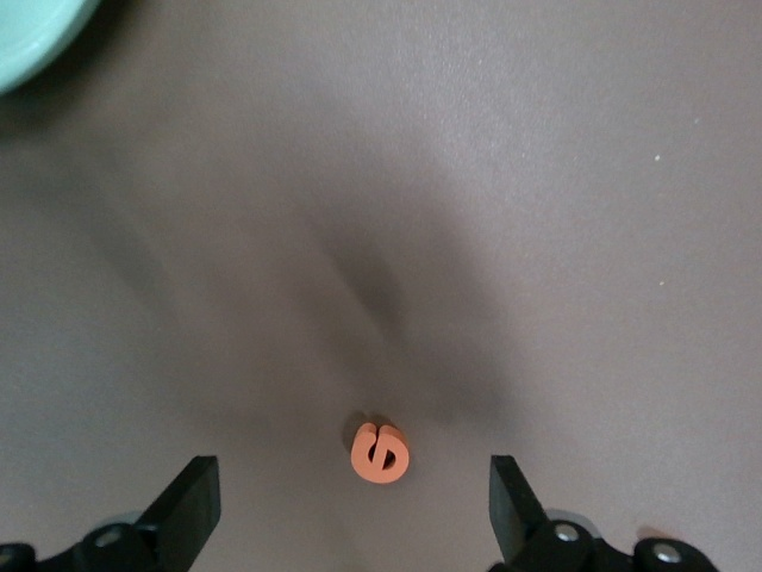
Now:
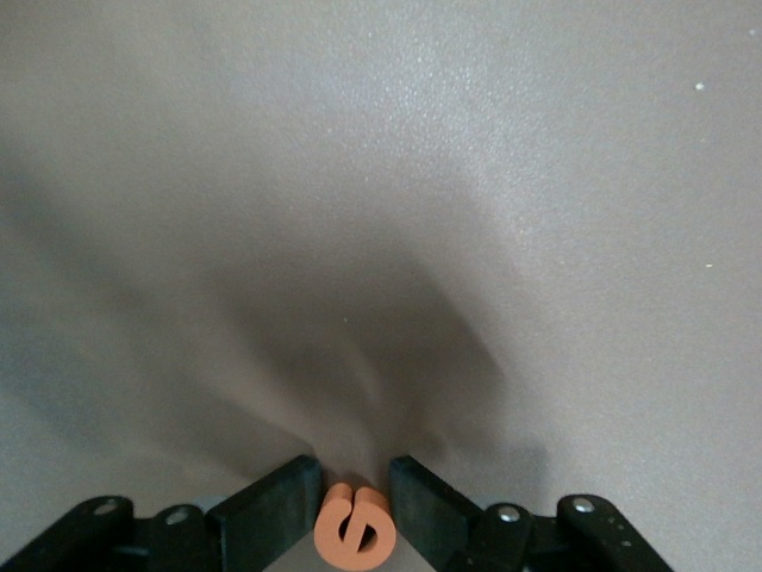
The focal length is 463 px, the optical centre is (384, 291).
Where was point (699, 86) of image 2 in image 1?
[657, 157]
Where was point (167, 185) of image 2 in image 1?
[276, 215]
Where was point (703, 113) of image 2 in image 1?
[660, 175]
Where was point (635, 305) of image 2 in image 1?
[606, 309]
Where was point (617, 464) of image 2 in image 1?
[589, 423]
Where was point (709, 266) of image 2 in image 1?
[661, 284]
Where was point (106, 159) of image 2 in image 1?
[235, 195]
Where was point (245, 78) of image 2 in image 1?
[335, 142]
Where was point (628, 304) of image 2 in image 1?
[601, 308]
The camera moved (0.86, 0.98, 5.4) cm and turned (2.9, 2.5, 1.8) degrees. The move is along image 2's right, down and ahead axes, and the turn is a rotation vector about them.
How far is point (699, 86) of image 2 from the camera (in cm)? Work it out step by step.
In image 1: (657, 157)
Lens distortion: small
Without the rotation = (657, 157) rotated by (-2.9, -2.5, -1.8) degrees = (623, 177)
Parallax in y = 177 - 86 = 91 px
Pixels from centre = 177 - 291 = -114 px
Depth = (focal length · move down - pixels from centre · move ahead) / parallax = (463 · 0.98 - (-114) · 5.4) / 91 = (453.74 - (-615.6)) / 91 = 1069.34 / 91 = 11.8 cm
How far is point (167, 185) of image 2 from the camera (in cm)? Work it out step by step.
In image 1: (276, 215)
Lens distortion: small
Without the rotation = (276, 215) rotated by (-2.9, -2.5, -1.8) degrees = (253, 242)
Parallax in x = 253 - 167 = 86 px
Pixels from centre = 253 - 384 = -131 px
Depth = (focal length · move right - pixels from centre · move ahead) / parallax = (463 · 0.86 - (-131) · 5.4) / 86 = (398.18 - (-707.4)) / 86 = 1105.58 / 86 = 12.9 cm
